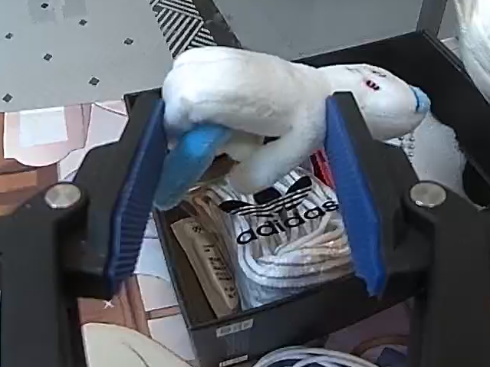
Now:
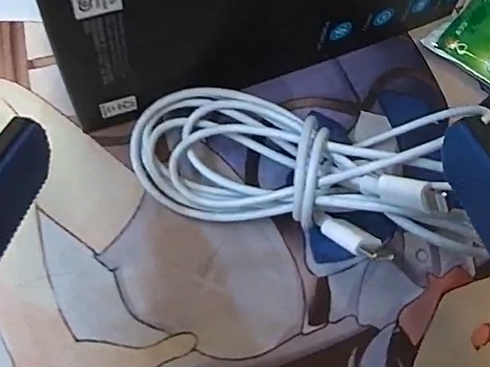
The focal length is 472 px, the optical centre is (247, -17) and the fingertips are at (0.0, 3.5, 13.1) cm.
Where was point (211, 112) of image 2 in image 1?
[310, 363]
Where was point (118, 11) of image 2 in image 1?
[248, 328]
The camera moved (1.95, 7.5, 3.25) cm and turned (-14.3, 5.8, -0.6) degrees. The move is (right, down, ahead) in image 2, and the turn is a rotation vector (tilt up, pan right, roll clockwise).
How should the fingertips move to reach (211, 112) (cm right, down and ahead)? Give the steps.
Same point in image 1: (310, 363)
Lens distortion: too large to triangulate
Estimated depth ≈ 15.4 cm
Right of the camera = (x − centre x) × depth / focal length = (211 − 247) × 15.4 / 472 = -1.2 cm
Down from the camera = (y − centre y) × depth / focal length = (112 − (-17)) × 15.4 / 472 = 4.2 cm
From the fingertips = (right, down, depth) − fingertips = (-1.2, 4.2, 15.4) − (0.0, 3.5, 13.1) = (-1.2, 0.7, 2.3) cm
Between the fingers? no
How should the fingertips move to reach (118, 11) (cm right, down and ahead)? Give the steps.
Same point in image 1: (248, 328)
Lens distortion: too large to triangulate
Estimated depth ≈ 12.3 cm
Right of the camera ≈ -3.5 cm
Down from the camera ≈ 0.8 cm
From the fingertips = (right, down, depth) − fingertips = (-3.5, 0.8, 12.3) − (0.0, 3.5, 13.1) = (-3.5, -2.7, -0.8) cm
Between the fingers? no
